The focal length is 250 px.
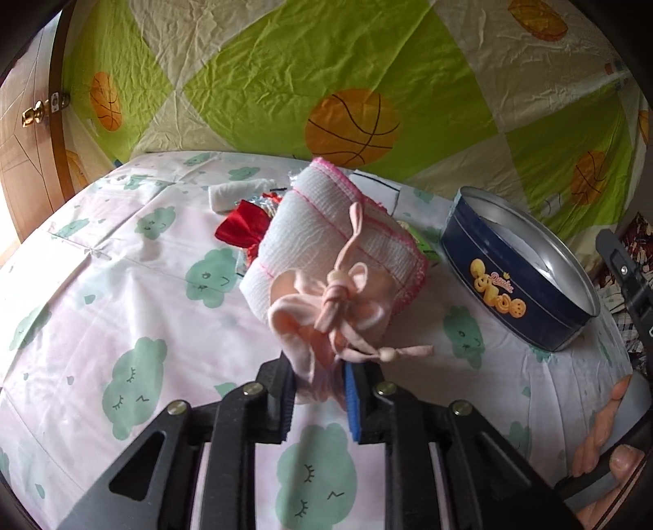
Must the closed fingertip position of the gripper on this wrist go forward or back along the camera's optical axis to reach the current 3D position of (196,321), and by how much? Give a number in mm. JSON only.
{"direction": "forward", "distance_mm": 29}

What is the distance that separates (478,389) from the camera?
151mm

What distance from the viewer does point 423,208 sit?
36.8 cm

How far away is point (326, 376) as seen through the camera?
0.318ft

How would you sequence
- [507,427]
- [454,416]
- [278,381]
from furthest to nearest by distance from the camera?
[507,427] → [278,381] → [454,416]

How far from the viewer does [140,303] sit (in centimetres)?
15.8

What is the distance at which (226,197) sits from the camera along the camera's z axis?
25.0 cm

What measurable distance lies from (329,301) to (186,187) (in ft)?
1.024

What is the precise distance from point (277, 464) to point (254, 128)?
0.444 metres

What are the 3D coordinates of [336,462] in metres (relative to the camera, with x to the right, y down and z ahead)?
(0.009, 0.100, 0.109)

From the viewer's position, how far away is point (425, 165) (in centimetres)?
38.5

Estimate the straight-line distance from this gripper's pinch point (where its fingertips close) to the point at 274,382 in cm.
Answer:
5.0

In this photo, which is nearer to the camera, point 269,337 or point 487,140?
point 269,337

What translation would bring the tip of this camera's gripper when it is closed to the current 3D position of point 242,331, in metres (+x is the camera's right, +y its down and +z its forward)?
(-0.052, 0.001, 0.031)

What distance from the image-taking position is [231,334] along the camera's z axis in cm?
15.8

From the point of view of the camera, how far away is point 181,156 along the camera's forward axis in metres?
0.395

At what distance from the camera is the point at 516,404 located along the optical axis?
140mm

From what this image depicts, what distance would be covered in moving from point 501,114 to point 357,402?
0.470 meters

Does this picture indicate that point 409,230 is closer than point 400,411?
No

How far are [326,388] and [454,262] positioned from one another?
22.5 centimetres

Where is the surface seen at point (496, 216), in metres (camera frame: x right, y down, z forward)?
(0.317, -0.111, 0.356)

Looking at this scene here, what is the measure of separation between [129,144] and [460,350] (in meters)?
0.705

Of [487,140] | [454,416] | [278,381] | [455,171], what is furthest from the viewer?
[455,171]

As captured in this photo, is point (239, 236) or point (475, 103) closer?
point (239, 236)

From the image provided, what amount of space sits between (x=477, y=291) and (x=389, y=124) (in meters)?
0.282

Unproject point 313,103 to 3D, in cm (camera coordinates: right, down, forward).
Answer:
(-0.9, -26.9, 31.5)

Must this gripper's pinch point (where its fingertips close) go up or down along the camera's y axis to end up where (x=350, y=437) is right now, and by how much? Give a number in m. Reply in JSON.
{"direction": "down", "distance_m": 0.056}
